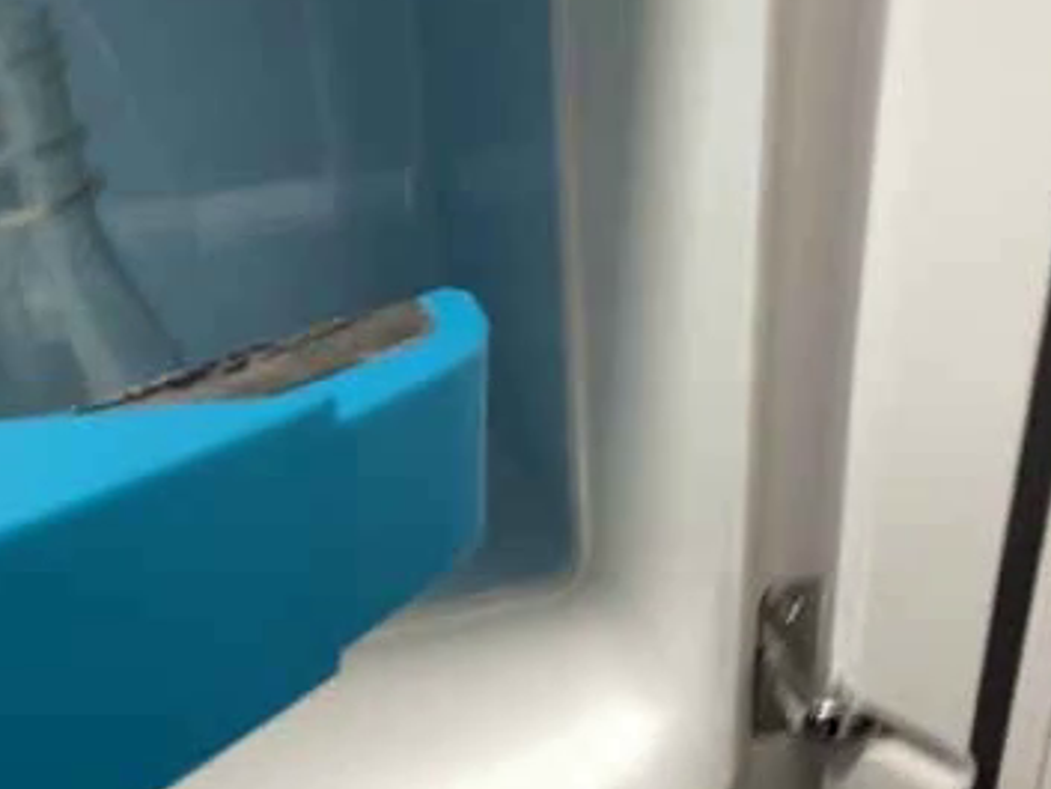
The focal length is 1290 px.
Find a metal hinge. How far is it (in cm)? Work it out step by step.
Position in the image: (802, 698)
Edges: (814, 579), (814, 736)
Size in pixels = 736 − 579 = 157 px
True size ≈ 2.7 cm
Distance = focal length × true size / size in pixels = 1290 × 2.7 / 157 = 22.2 cm
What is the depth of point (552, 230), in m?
0.278
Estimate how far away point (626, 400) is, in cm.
25.9
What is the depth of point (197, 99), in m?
0.347
